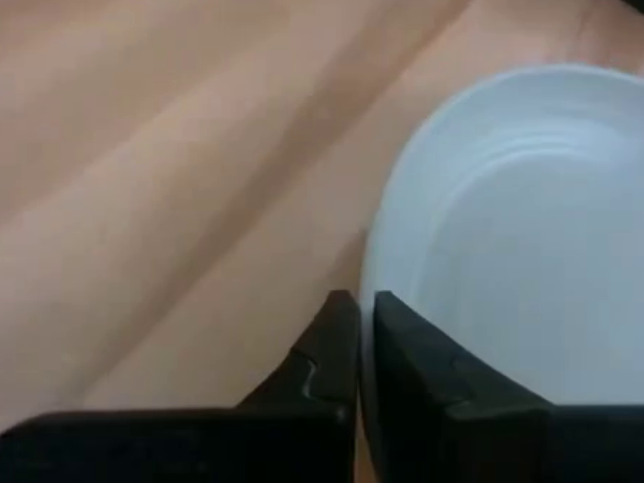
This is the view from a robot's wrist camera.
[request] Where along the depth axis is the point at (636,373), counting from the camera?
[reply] 13.5 cm
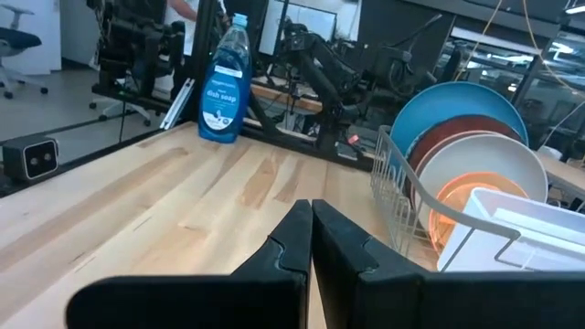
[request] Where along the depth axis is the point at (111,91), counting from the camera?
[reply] 78.0 cm
